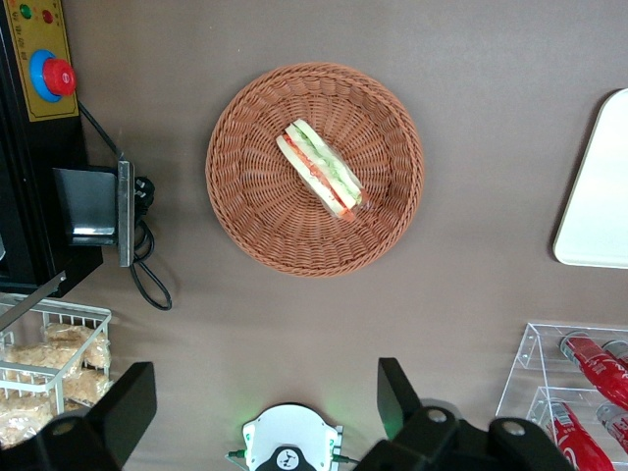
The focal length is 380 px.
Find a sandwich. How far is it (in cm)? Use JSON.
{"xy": [319, 166], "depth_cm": 46.8}
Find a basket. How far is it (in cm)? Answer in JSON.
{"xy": [265, 206], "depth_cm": 57.4}
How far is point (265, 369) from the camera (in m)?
0.713
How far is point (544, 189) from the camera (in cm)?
57.4
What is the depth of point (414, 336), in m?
0.681
